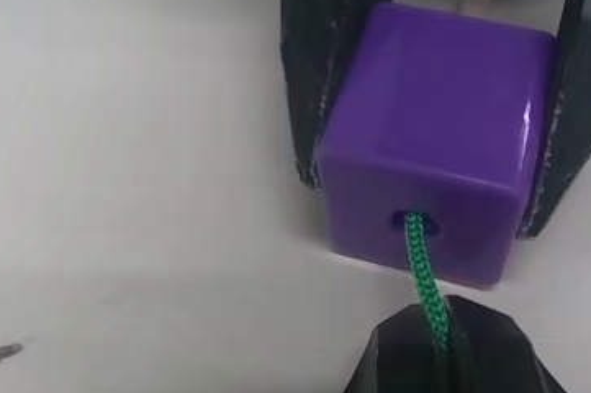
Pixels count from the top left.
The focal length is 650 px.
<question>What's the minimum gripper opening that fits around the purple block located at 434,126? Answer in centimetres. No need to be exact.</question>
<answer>3 cm</answer>
